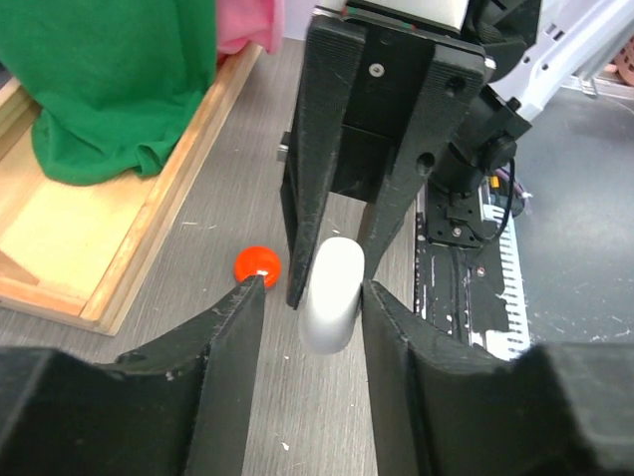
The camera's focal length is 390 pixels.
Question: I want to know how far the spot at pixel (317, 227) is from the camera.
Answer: 173 mm.

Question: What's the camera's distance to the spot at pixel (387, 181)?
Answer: 170 mm.

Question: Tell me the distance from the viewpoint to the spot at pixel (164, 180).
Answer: 414 mm.

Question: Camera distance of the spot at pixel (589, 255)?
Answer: 488 mm.

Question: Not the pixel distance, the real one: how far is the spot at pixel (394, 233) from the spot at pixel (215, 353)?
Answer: 114 mm.

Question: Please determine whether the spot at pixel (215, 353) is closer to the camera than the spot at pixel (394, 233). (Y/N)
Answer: Y.

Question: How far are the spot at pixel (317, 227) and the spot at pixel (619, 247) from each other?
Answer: 509 mm.

